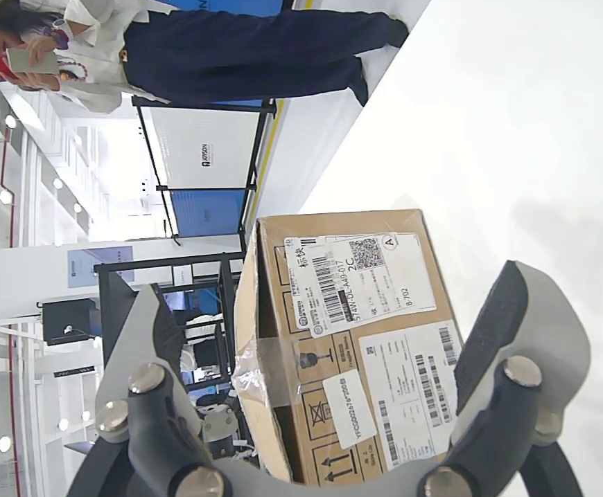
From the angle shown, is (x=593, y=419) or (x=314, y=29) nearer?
(x=593, y=419)

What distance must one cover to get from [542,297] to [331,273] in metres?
0.23

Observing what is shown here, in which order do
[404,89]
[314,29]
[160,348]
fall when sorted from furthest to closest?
[314,29] > [404,89] > [160,348]

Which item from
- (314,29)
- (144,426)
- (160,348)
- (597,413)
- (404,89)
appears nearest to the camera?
(144,426)

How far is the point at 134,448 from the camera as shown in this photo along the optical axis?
0.07 meters

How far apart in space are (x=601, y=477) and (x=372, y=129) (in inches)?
15.45

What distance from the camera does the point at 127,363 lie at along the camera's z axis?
0.09 m

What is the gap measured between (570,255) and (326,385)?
202 millimetres

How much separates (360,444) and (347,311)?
106 mm

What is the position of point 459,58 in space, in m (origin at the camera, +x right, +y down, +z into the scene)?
(0.131, -0.159, 0.260)

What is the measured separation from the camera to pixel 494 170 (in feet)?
0.76

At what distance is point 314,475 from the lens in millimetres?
252

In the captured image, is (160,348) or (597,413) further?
(597,413)

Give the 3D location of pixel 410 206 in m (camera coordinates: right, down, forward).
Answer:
(0.114, -0.041, 0.342)

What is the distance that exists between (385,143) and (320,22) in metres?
1.05

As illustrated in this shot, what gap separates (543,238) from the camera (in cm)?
19.9

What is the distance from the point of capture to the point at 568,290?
186mm

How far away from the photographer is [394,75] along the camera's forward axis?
36.4 cm

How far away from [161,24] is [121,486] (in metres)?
1.39

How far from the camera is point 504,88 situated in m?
0.22

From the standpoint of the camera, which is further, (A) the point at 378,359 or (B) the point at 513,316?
(A) the point at 378,359

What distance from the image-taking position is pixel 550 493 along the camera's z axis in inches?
2.36

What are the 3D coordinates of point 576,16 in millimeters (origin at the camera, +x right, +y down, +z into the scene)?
(158, -136, 165)
